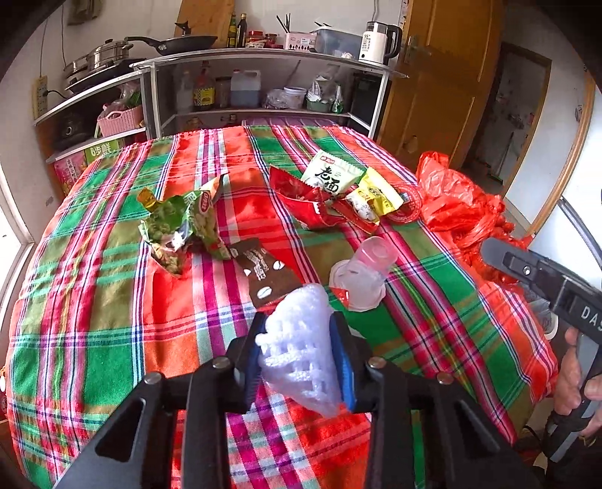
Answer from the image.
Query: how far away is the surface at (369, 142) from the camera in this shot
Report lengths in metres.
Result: 0.419 metres.
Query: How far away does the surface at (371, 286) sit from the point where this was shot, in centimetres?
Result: 16.4 centimetres.
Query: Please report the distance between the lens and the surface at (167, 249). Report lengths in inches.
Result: 5.6 inches.
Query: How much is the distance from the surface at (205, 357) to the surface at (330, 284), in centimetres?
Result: 10.2 centimetres.
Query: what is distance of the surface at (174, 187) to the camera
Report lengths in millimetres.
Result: 237 millimetres.
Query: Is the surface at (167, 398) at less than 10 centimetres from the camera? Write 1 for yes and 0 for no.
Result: 1
